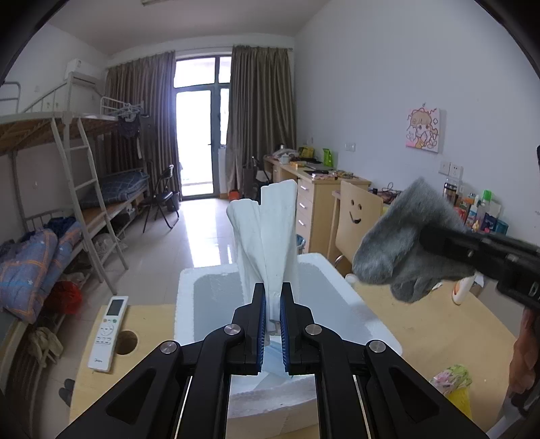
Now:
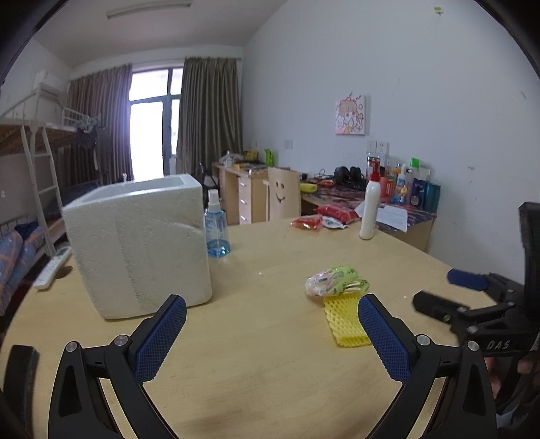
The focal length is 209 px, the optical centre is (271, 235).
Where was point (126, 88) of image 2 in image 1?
[169, 76]
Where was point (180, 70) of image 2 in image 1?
[227, 58]
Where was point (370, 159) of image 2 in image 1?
[447, 186]
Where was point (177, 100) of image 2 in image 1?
[226, 89]
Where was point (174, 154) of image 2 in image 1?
[223, 144]
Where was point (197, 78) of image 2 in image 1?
[247, 67]
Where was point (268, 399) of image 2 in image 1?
out of view
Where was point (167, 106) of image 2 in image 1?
[215, 95]
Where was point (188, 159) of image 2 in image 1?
[239, 151]
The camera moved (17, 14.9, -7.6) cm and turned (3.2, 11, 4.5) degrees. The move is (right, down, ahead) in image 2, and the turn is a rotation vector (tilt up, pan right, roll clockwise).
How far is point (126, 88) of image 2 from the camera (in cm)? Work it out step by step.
In image 1: (169, 76)
Lens distortion: too large to triangulate
Depth by eye: about 215.5 cm
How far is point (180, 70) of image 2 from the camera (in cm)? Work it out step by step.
In image 1: (227, 58)
Lens distortion: too large to triangulate
Depth by eye: about 255.5 cm
